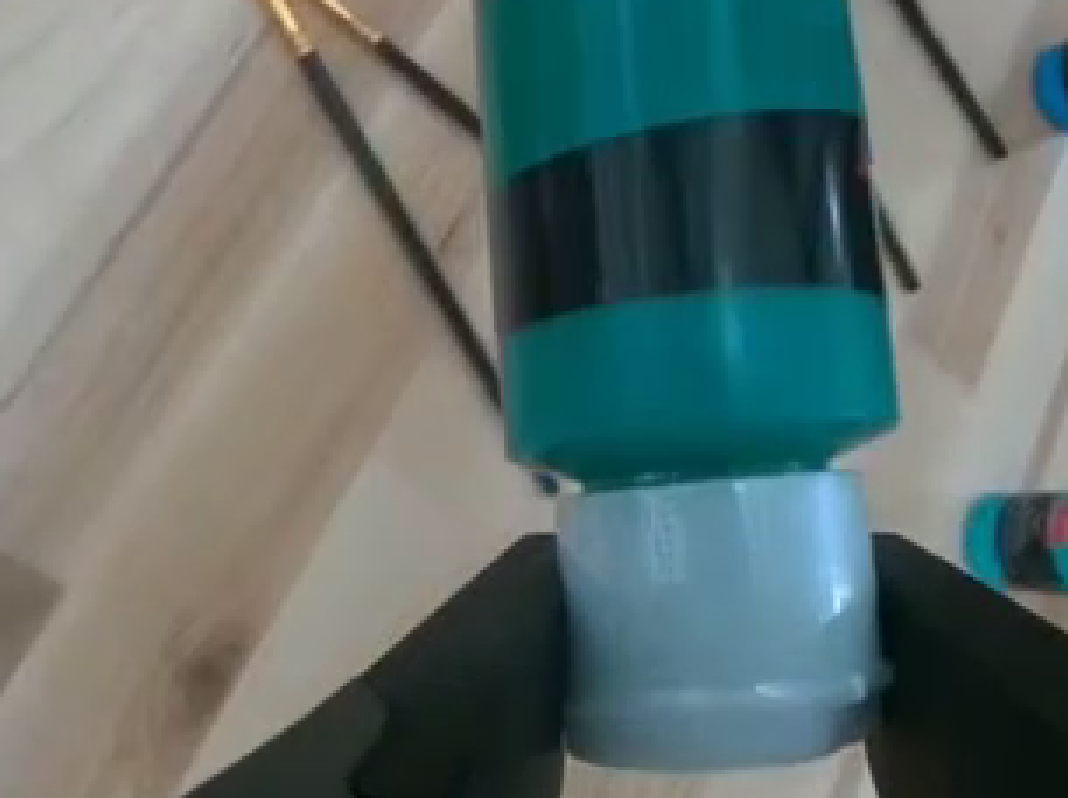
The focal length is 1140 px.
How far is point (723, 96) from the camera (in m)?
0.086
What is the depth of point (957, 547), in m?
0.385
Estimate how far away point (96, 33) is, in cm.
26.3
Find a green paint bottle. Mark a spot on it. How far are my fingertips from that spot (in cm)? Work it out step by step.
Where the fingertips would meet: at (728, 583), depth: about 11.0 cm
Green paint bottle: at (698, 358), depth: about 8.3 cm
Forward = object depth - fingertip depth = 8.3 - 11.0 = -2.7 cm
Right of the fingertips: about -0.5 cm
Down from the fingertips: about -2.1 cm
Straight-line distance = sqrt(forward^2 + right^2 + down^2) = sqrt((-2.7)^2 + (-0.5)^2 + (-2.1)^2) = 3.5 cm
